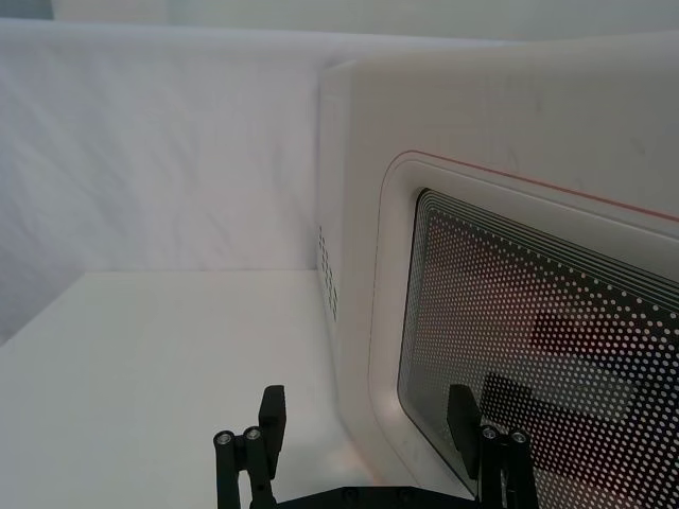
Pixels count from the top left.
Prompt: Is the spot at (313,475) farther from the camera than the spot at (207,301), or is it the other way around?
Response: the spot at (207,301)

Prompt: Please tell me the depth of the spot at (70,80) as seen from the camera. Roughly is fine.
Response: roughly 0.45 metres

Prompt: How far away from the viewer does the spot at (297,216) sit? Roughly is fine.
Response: roughly 0.54 metres

